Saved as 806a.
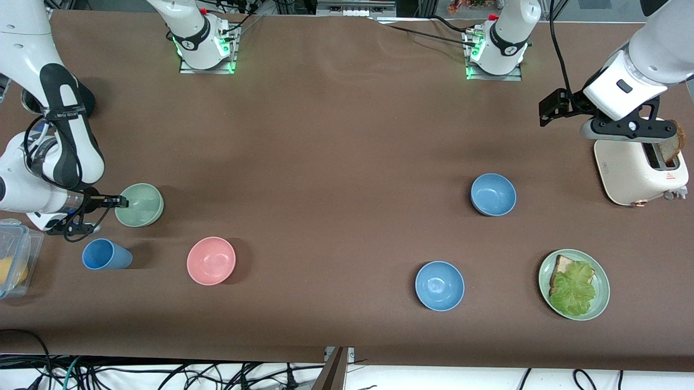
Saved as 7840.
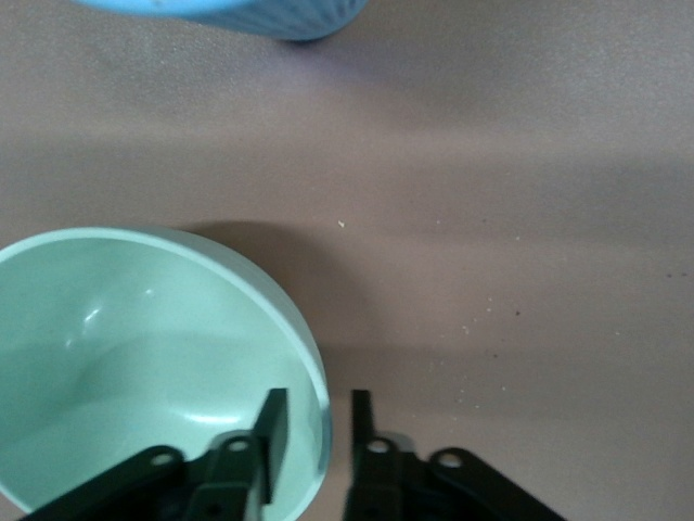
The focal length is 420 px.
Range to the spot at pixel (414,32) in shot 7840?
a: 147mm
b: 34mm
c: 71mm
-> a: 147mm
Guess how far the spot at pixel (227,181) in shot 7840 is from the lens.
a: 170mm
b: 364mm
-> a: 170mm
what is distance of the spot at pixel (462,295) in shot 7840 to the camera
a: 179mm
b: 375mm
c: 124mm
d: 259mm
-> a: 179mm
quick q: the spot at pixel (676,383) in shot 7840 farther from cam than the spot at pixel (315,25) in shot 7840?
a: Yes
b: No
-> a: Yes
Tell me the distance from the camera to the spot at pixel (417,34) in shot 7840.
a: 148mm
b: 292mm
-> a: 148mm
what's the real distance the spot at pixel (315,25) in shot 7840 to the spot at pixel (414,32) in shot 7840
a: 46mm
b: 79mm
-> a: 46mm
